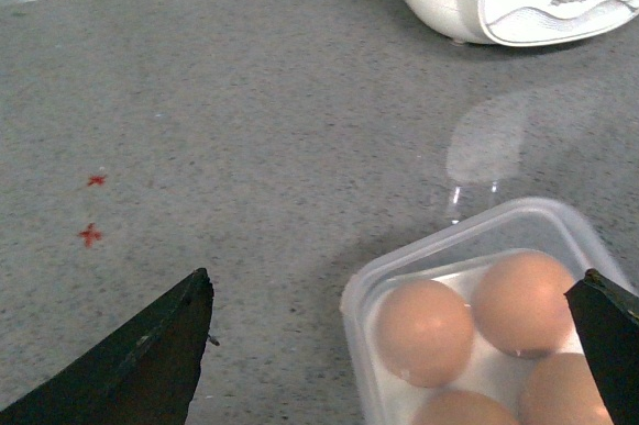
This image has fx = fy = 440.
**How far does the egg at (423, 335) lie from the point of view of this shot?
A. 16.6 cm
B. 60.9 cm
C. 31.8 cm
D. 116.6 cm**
A

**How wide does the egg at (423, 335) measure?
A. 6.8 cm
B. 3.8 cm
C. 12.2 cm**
B

